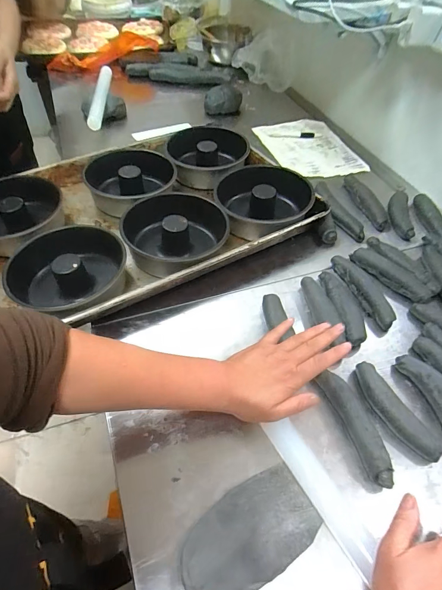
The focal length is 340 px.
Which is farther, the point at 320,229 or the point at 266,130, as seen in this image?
the point at 266,130

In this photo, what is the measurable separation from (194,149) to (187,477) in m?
0.662

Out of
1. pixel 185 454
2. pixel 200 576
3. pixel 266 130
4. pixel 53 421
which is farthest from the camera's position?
pixel 53 421

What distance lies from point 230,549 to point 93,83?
4.026ft

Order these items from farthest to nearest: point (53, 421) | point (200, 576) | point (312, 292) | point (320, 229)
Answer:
point (53, 421) → point (320, 229) → point (312, 292) → point (200, 576)

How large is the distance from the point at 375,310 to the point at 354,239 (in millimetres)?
168

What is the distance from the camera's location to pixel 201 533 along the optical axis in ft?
1.072

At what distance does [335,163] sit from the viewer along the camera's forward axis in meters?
0.809

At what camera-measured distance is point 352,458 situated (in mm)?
393

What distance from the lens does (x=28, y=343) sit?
254 millimetres

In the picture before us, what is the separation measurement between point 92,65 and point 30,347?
115.8 cm

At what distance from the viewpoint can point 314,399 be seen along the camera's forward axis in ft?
1.226

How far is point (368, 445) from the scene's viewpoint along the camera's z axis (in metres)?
0.376

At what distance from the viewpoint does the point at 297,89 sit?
3.376 feet

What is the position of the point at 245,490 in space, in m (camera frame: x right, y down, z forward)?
(0.027, 0.214, 0.354)

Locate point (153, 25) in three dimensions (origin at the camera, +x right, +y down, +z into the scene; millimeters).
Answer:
(-255, -987, 1304)

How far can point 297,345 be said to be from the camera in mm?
405

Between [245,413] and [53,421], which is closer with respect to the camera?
[245,413]

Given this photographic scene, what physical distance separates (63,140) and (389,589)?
3.720ft

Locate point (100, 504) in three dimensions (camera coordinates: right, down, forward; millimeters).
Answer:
(-397, 690, 1040)

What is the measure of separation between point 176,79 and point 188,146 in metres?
0.464

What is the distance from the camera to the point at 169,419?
0.400m

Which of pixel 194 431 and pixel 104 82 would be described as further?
pixel 104 82
